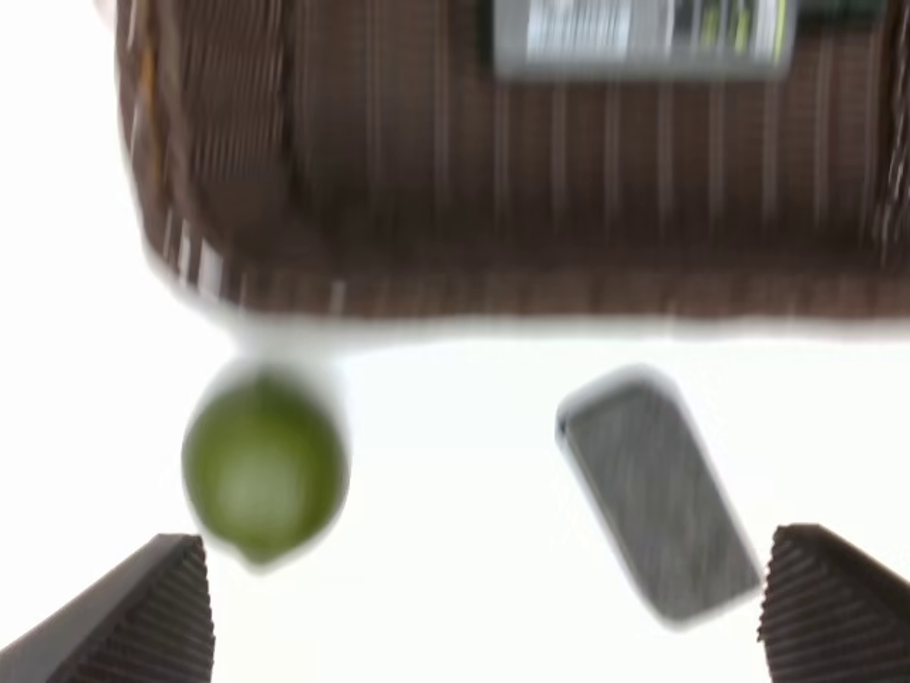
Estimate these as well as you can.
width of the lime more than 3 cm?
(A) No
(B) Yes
(B)

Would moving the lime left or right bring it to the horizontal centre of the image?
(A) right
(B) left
(A)

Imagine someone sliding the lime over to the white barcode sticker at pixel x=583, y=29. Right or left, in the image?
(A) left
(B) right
(B)

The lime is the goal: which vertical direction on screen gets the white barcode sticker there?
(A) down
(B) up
(A)

